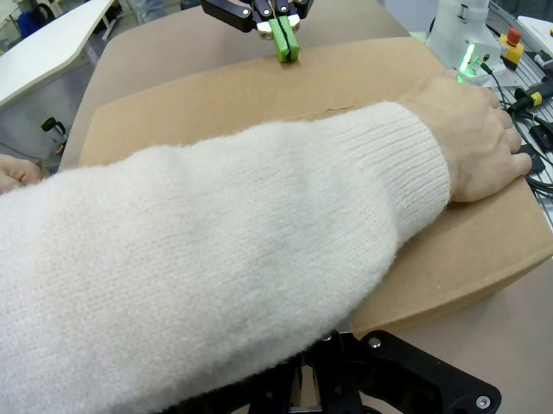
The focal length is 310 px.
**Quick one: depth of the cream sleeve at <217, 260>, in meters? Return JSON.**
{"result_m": 0.09}

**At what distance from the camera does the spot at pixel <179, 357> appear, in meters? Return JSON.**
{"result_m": 0.08}

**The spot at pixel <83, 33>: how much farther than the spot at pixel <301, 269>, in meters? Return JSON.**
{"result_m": 0.60}

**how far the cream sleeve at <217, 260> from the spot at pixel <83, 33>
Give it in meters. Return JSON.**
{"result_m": 0.99}

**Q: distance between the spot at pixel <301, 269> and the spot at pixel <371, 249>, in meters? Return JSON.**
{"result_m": 0.03}

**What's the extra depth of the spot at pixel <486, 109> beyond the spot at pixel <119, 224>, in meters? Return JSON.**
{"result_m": 0.08}

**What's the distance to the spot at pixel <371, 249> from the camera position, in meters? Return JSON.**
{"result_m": 0.11}

